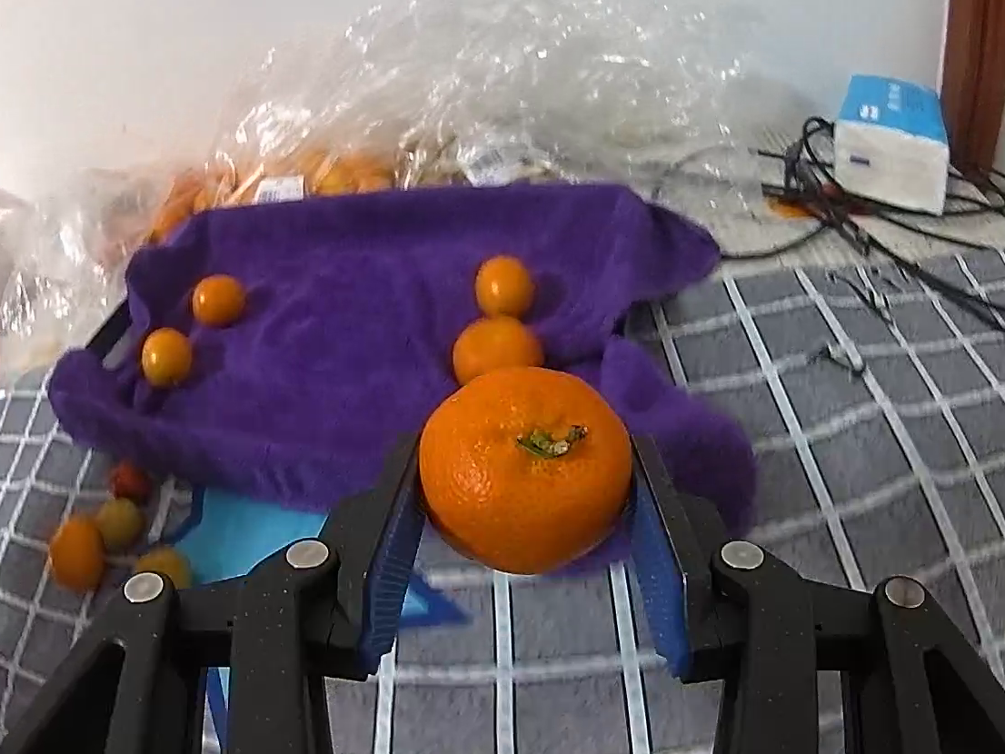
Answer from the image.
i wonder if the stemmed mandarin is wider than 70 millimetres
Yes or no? No.
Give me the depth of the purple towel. It's 294 millimetres away.
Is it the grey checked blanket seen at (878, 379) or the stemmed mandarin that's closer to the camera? The stemmed mandarin, I think.
